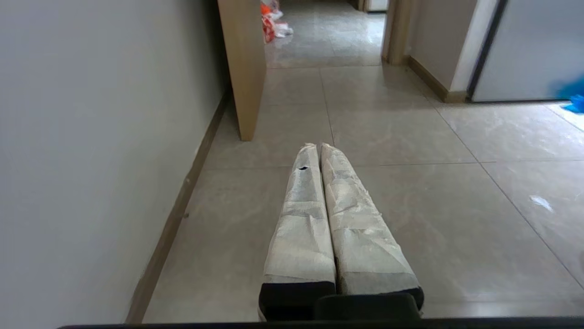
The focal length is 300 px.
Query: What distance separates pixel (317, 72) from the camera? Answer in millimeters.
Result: 2138
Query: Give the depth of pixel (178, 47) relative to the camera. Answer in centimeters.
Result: 108.2
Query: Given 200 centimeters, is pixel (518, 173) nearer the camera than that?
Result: yes
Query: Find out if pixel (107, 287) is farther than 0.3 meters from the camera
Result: yes
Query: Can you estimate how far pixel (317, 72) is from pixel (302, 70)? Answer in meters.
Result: 0.131
